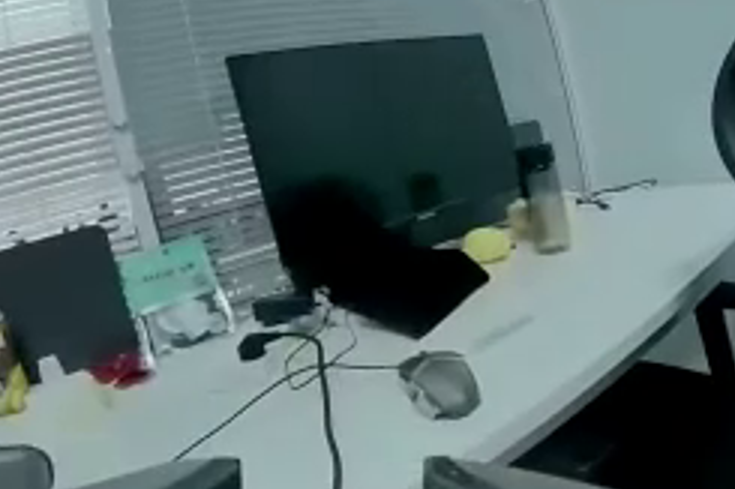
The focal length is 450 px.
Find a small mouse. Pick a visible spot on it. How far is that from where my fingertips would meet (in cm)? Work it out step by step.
Where the fingertips would meet: at (292, 453), depth ≈ 10.7 cm
Small mouse: at (439, 385), depth ≈ 38.1 cm
Forward = object depth - fingertip depth = 38.1 - 10.7 = 27.4 cm
Right of the fingertips ≈ 11.1 cm
Down from the fingertips ≈ 7.5 cm
Straight-line distance = sqrt(forward^2 + right^2 + down^2) = sqrt(27.4^2 + 11.1^2 + 7.5^2) = 30.5 cm
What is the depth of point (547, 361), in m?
0.414
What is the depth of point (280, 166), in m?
0.731
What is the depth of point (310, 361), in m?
0.579
